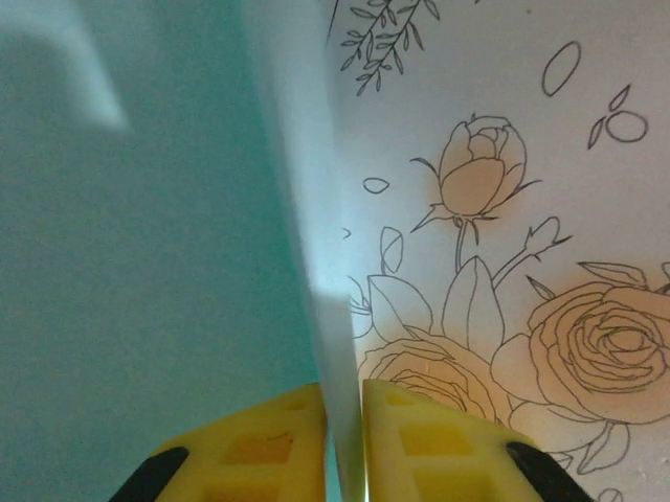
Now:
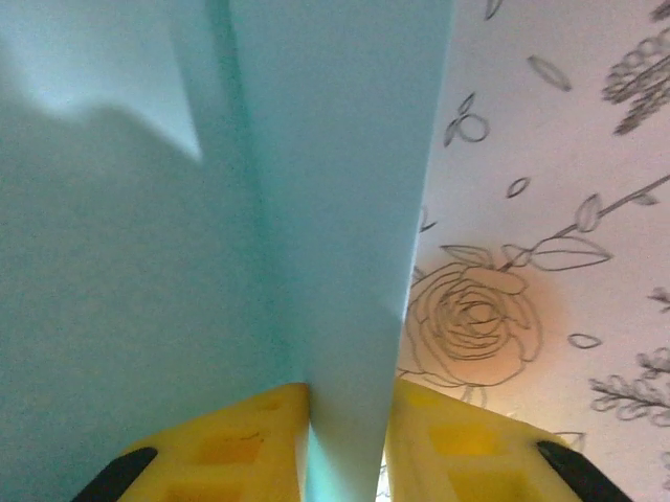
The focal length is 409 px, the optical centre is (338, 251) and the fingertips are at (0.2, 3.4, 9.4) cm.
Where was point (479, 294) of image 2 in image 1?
[627, 318]
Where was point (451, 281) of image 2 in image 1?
[590, 303]
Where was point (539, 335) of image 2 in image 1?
out of view
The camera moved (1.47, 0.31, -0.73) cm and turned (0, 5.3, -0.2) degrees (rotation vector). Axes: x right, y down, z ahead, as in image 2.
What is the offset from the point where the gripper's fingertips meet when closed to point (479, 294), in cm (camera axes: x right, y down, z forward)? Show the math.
In image 1: (627, 318)
Lens distortion: small
With the camera's turn undone = (627, 318) rotated by (0, -5.3, 0.2) degrees = (573, 315)
Parallax in x = 573 - 479 = 94 px
Pixels from centre = 573 - 338 = 235 px
Depth = (focal length * move right - pixels from centre * move ahead) / parallax = (409 * 1.47 - 235 * (-0.73)) / 94 = (601.23 - (-171.55)) / 94 = 772.78 / 94 = 8.2 cm
Right of the camera = (x - centre x) * depth / focal length = (479 - 338) * 8.2 / 409 = 2.8 cm
Down from the camera = (y - centre y) * depth / focal length = (294 - 251) * 8.2 / 409 = 0.9 cm
From the fingertips = (right, down, depth) - fingertips = (2.8, 0.9, 8.2) - (0.2, 3.4, 9.4) = (2.6, -2.5, -1.2) cm
Is that point where the fingertips would close? no
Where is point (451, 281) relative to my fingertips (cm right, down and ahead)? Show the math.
In image 1: (590, 303)
Lens distortion: small
With the camera's turn undone = (590, 303) rotated by (0, -5.3, 0.2) degrees = (540, 301)
Parallax in x = 540 - 451 = 89 px
Pixels from centre = 540 - 338 = 202 px
Depth = (focal length * move right - pixels from centre * move ahead) / parallax = (409 * 1.47 - 202 * (-0.73)) / 89 = (601.23 - (-147.46)) / 89 = 748.69 / 89 = 8.4 cm
Right of the camera = (x - centre x) * depth / focal length = (451 - 338) * 8.4 / 409 = 2.3 cm
Down from the camera = (y - centre y) * depth / focal length = (281 - 251) * 8.4 / 409 = 0.6 cm
From the fingertips = (right, down, depth) - fingertips = (2.3, 0.6, 8.4) - (0.2, 3.4, 9.4) = (2.1, -2.8, -1.0) cm
Is that point where the fingertips would close? no
